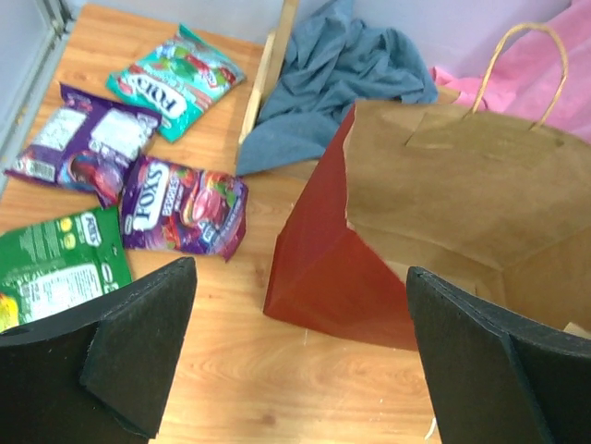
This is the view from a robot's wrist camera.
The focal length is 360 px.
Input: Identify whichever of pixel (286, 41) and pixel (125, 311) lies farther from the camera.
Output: pixel (286, 41)
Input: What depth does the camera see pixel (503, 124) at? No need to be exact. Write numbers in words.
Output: three hundred thirty millimetres
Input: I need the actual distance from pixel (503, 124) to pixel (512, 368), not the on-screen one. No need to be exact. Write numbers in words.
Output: three hundred nineteen millimetres
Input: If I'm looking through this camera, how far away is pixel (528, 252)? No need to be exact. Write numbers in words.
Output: four hundred fifty-seven millimetres
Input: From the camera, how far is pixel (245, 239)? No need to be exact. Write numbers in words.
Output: four hundred ninety-one millimetres
